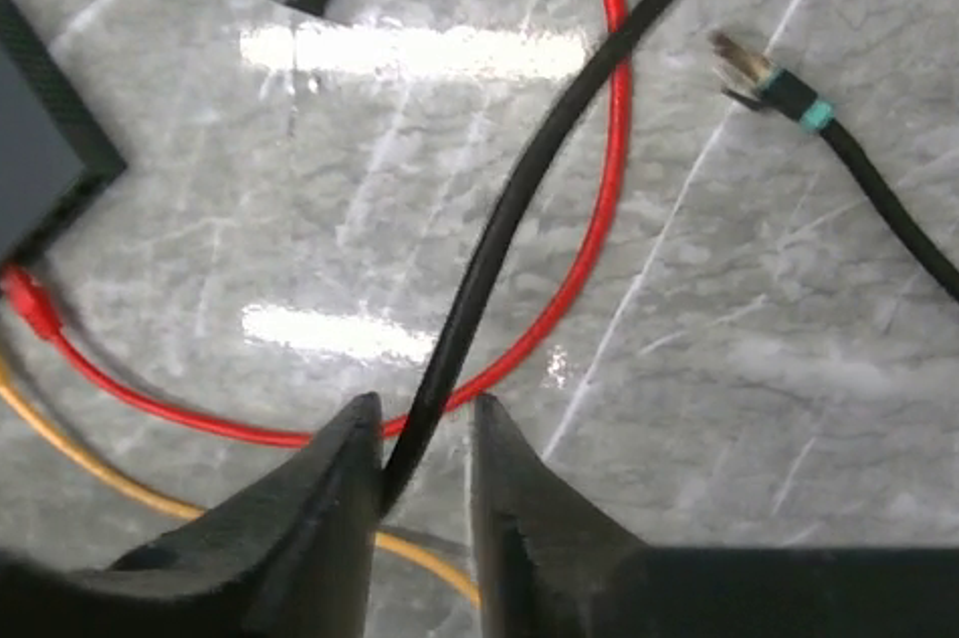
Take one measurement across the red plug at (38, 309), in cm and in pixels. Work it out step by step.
Real size ≈ 3.5 cm
Edges: (2, 272), (60, 331)
Size in pixels = √((60 - 2)² + (331 - 272)²) = 83 px
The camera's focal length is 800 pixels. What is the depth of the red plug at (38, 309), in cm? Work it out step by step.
Depth = focal length · real size / size in pixels = 800 · 3.5 / 83 = 33.7 cm
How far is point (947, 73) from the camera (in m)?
0.232
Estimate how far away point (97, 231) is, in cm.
34.1
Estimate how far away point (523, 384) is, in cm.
29.2
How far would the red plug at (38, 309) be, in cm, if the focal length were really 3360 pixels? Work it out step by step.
Depth = focal length · real size / size in pixels = 3360 · 3.5 / 83 = 141.7 cm
